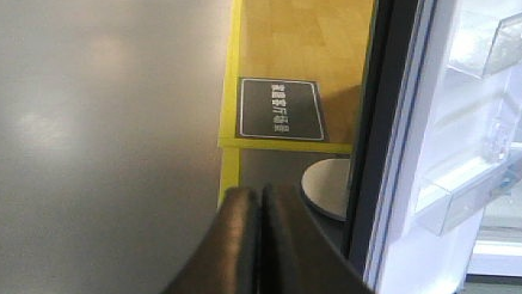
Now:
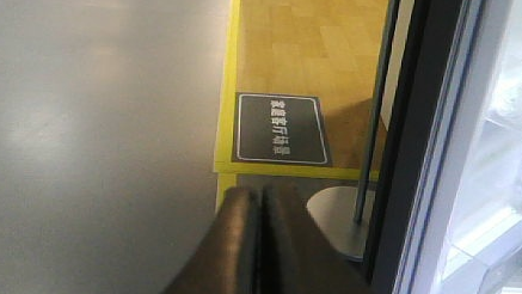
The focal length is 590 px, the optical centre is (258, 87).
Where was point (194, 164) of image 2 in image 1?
[199, 140]
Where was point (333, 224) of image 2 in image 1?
[328, 191]
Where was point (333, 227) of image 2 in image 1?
[328, 194]
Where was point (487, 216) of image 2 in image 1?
[458, 164]
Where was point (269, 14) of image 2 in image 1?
[269, 7]
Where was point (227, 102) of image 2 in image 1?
[230, 85]
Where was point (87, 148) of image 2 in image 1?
[100, 126]
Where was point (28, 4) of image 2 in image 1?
out of view
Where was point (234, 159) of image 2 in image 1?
[237, 135]
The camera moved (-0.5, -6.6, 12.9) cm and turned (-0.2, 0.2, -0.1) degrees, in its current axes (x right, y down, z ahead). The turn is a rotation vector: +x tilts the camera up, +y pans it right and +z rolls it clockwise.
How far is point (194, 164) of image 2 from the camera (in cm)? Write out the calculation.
Same point in image 1: (199, 140)
Lens distortion: small
Without the rotation = (199, 140) rotated by (0.2, -0.2, 0.1) degrees = (197, 138)
Parallax in y = 138 − 164 = -26 px
Pixels from centre = 138 − 87 = 51 px
Depth = (focal length × move down − pixels from centre × move ahead) ÷ parallax = (590 × (-6.6) − 51 × 12.9) ÷ (-26) = (-3894 − 657.9) ÷ (-26) = -4551.9 ÷ (-26) = 175.1 cm
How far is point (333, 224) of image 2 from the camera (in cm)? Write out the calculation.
Same point in image 1: (328, 191)
Lens distortion: small
Without the rotation = (328, 191) rotated by (0.2, -0.2, 0.1) degrees = (326, 189)
Parallax in y = 189 − 224 = -35 px
Pixels from centre = 189 − 87 = 102 px
Depth = (focal length × move down − pixels from centre × move ahead) ÷ parallax = (590 × (-6.6) − 102 × 12.9) ÷ (-35) = (-3894 − 1315.8) ÷ (-35) = -5209.8 ÷ (-35) = 148.9 cm
